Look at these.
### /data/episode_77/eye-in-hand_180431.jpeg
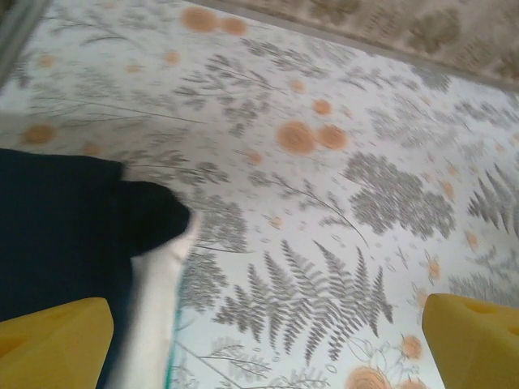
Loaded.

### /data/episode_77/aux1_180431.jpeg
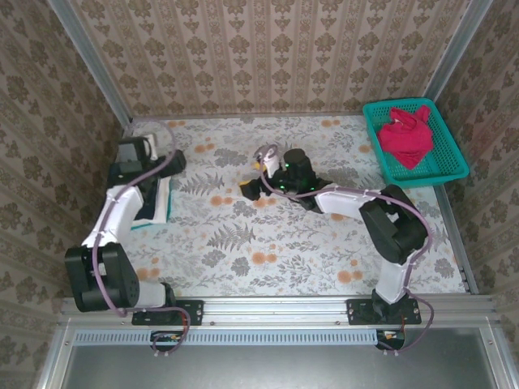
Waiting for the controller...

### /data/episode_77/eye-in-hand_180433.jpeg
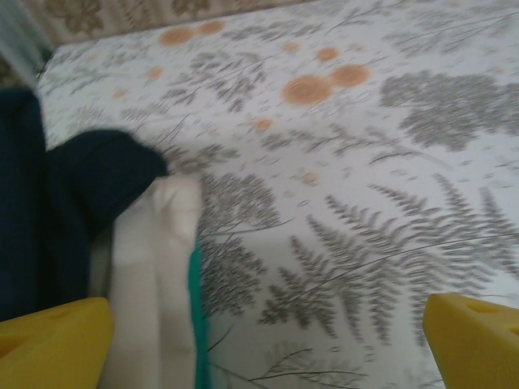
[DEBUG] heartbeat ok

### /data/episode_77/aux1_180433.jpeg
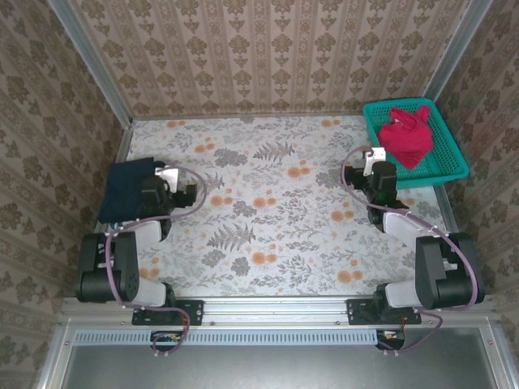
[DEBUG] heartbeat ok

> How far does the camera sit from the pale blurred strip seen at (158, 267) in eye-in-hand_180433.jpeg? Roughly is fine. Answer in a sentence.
The camera sees the pale blurred strip seen at (158, 267) in eye-in-hand_180433.jpeg at a depth of 14 centimeters.
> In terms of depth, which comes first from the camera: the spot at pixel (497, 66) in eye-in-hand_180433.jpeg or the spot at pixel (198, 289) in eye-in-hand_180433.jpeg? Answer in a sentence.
Of the spot at pixel (497, 66) in eye-in-hand_180433.jpeg and the spot at pixel (198, 289) in eye-in-hand_180433.jpeg, the shallower in depth is the spot at pixel (198, 289) in eye-in-hand_180433.jpeg.
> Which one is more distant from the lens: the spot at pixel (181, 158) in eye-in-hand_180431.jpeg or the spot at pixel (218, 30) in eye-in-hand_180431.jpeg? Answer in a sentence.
When the spot at pixel (181, 158) in eye-in-hand_180431.jpeg and the spot at pixel (218, 30) in eye-in-hand_180431.jpeg are compared by camera distance, the farther is the spot at pixel (218, 30) in eye-in-hand_180431.jpeg.
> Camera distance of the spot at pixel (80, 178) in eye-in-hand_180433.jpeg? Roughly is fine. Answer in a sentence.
Measured from the camera, the spot at pixel (80, 178) in eye-in-hand_180433.jpeg is 12 centimeters away.
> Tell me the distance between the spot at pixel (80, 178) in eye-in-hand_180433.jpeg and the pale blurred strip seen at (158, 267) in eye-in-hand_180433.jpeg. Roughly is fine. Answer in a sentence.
A straight line from the spot at pixel (80, 178) in eye-in-hand_180433.jpeg to the pale blurred strip seen at (158, 267) in eye-in-hand_180433.jpeg would be 5 centimeters long.
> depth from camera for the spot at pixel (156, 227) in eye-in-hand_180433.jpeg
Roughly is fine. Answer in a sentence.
Measured from the camera, the spot at pixel (156, 227) in eye-in-hand_180433.jpeg is 15 centimeters away.
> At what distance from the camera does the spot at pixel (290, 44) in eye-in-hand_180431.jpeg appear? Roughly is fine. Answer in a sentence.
The range from the camera to the spot at pixel (290, 44) in eye-in-hand_180431.jpeg is 38 centimeters.
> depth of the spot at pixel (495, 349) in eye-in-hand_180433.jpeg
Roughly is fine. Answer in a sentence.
Relative to the camera, the spot at pixel (495, 349) in eye-in-hand_180433.jpeg sits at a depth of 7 centimeters.
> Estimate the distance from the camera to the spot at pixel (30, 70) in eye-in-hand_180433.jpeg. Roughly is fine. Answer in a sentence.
The spot at pixel (30, 70) in eye-in-hand_180433.jpeg has a depth from the camera of 40 centimeters.
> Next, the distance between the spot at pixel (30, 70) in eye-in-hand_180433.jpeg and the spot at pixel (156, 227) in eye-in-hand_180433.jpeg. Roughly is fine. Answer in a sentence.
The real-world distance between the spot at pixel (30, 70) in eye-in-hand_180433.jpeg and the spot at pixel (156, 227) in eye-in-hand_180433.jpeg is approximately 40 centimeters.
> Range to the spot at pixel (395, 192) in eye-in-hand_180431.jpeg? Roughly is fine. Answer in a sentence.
The distance from the camera to the spot at pixel (395, 192) in eye-in-hand_180431.jpeg is 33 centimeters.
